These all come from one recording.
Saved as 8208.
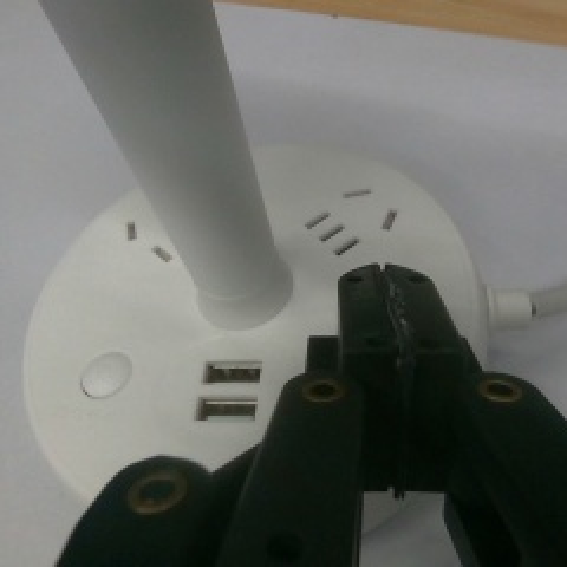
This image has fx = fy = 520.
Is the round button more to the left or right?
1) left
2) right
1
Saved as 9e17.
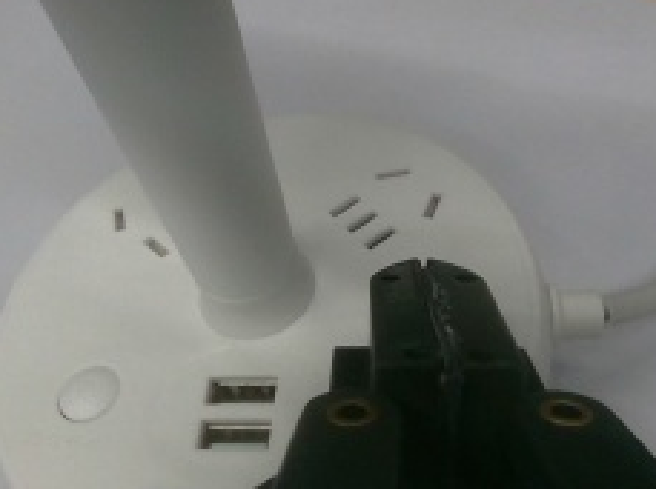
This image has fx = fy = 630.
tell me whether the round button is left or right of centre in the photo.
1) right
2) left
2
